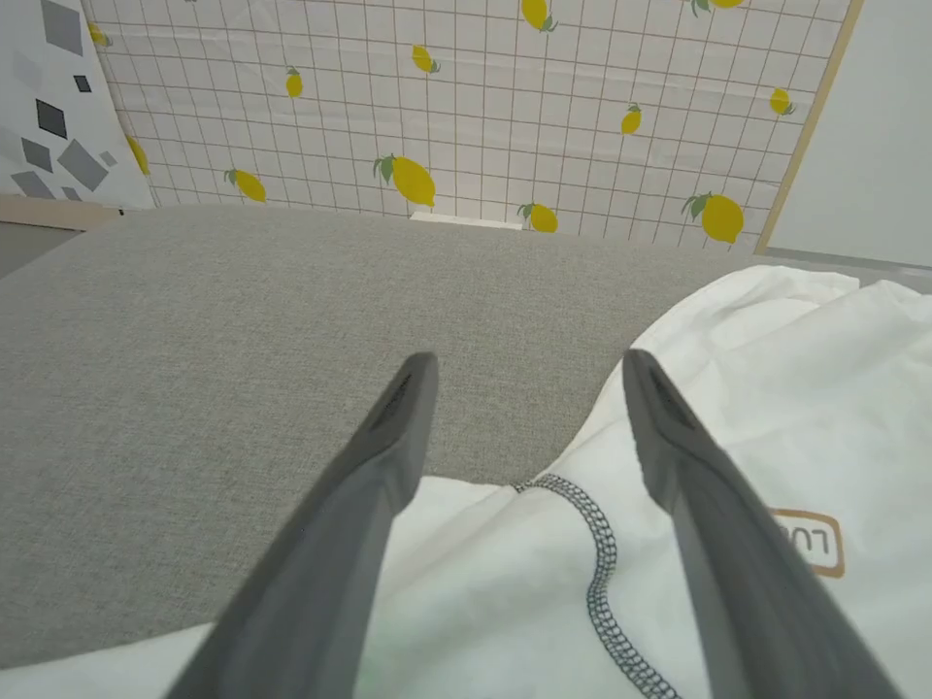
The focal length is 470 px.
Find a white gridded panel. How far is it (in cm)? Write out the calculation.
Pixel: (478, 97)
Opposite edges: (122, 125), (808, 125)
Apparent size = 808 − 122 = 686 px
Physical size ≈ 127.0 cm
Distance from the camera = focal length × physical size / apparent size = 470 × 127.0 / 686 = 87.0 cm
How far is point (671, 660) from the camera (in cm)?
15.0
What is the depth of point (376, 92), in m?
0.827
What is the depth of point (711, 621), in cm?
6.2
